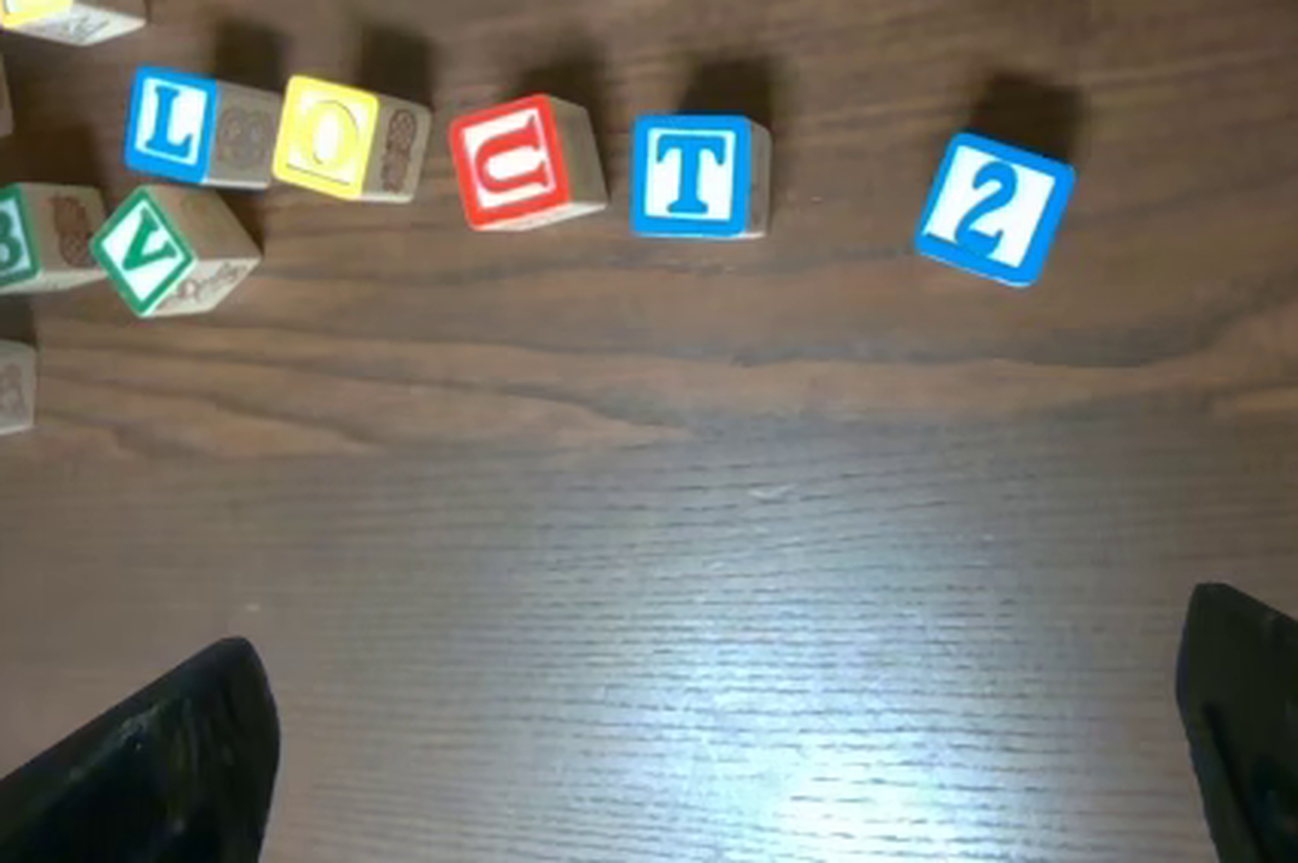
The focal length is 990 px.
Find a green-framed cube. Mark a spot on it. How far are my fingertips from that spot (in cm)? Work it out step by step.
Where the fingertips would meet: at (690, 698), depth ≈ 9.5 cm
Green-framed cube: at (28, 223), depth ≈ 30.7 cm
Forward = object depth - fingertip depth = 30.7 - 9.5 = 21.2 cm
Right of the fingertips ≈ -20.8 cm
Down from the fingertips ≈ -7.0 cm
Straight-line distance = √(forward² + right² + down²) = √(21.2² + (-20.8)² + (-7.0)²) = 30.5 cm
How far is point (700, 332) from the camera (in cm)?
28.4
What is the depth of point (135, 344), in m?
0.34
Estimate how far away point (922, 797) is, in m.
0.28
